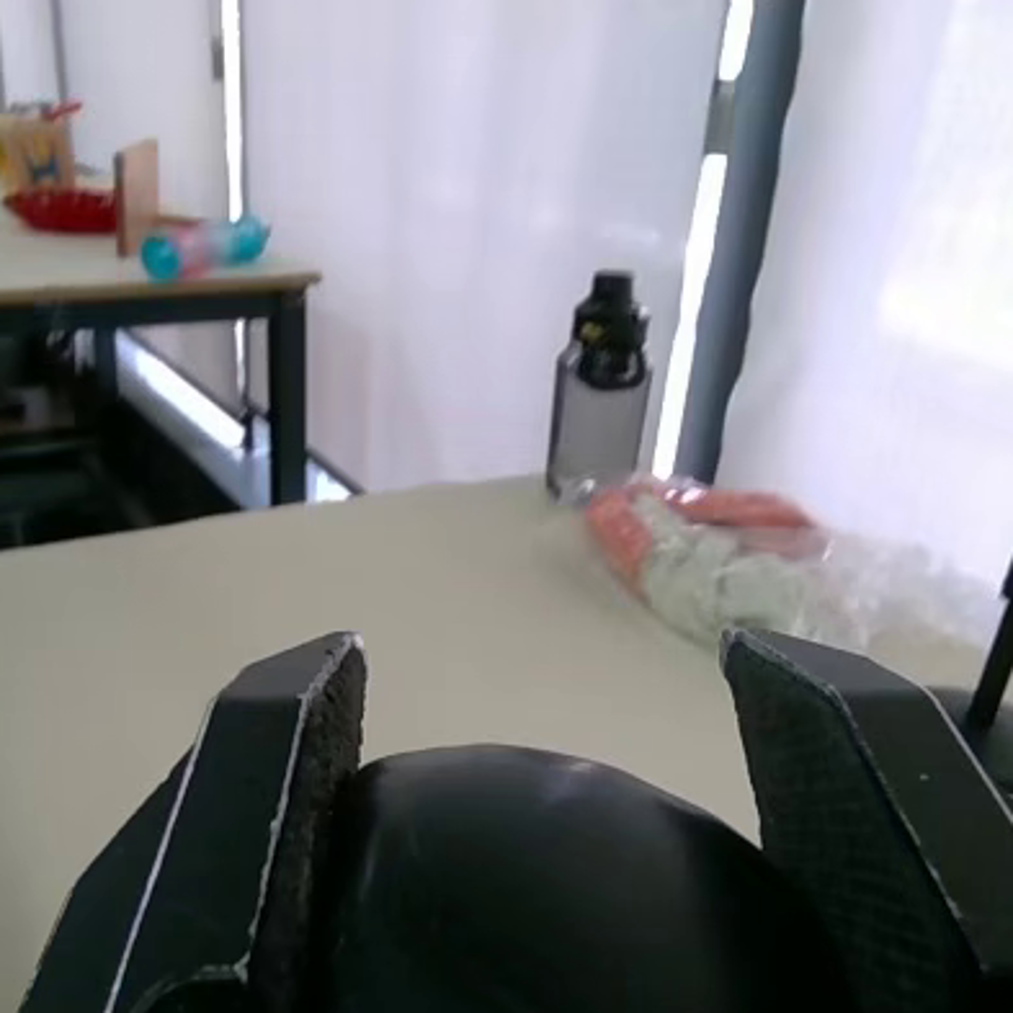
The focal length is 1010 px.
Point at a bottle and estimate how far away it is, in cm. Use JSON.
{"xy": [604, 377], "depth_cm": 91.4}
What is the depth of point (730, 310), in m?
1.088
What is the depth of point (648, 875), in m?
0.073
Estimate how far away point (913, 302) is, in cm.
91.7
